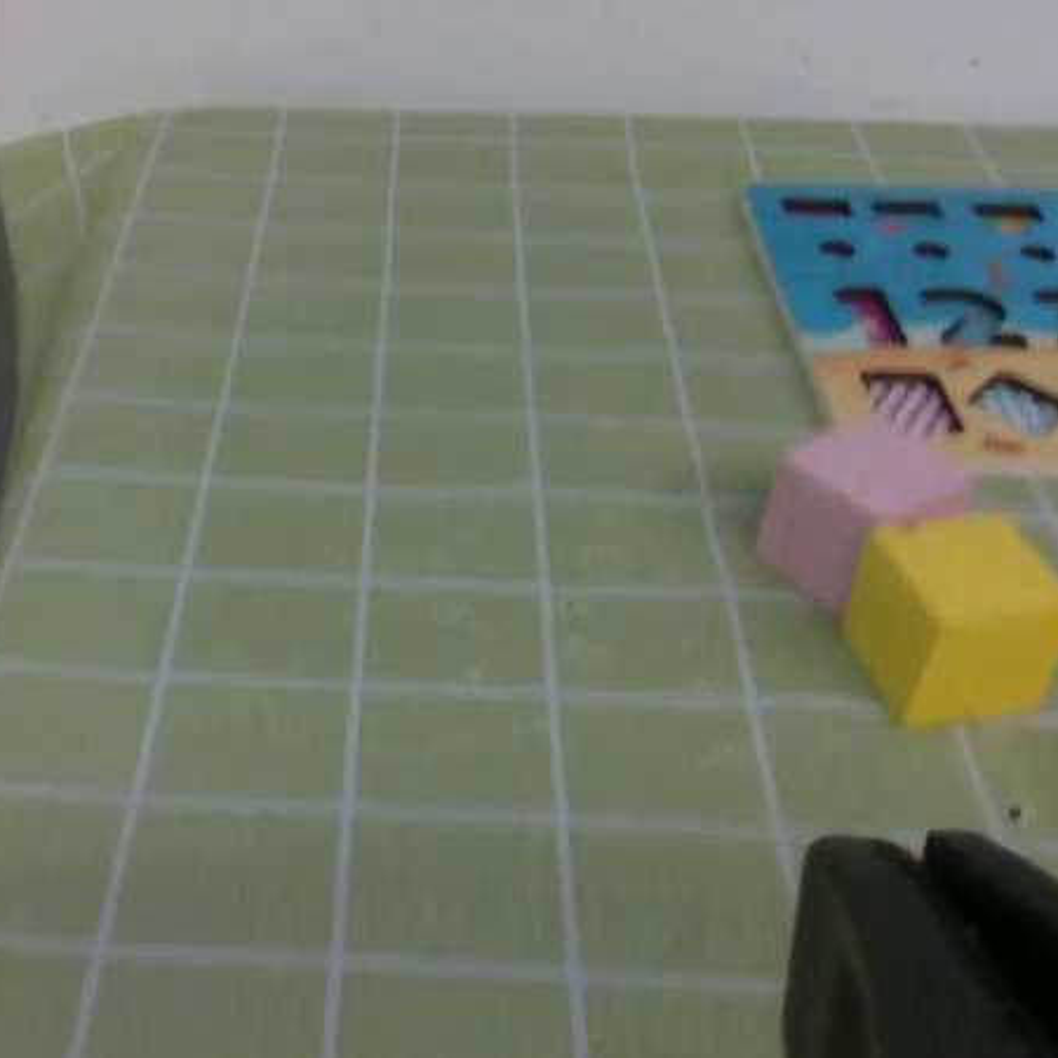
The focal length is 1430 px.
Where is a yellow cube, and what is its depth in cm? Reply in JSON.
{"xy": [960, 617], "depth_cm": 33.7}
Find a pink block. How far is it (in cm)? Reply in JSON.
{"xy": [861, 476], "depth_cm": 37.9}
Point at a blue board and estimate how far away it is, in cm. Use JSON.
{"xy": [913, 269], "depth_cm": 54.6}
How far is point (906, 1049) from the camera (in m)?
0.08
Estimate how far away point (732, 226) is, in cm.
58.3
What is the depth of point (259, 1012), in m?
0.29
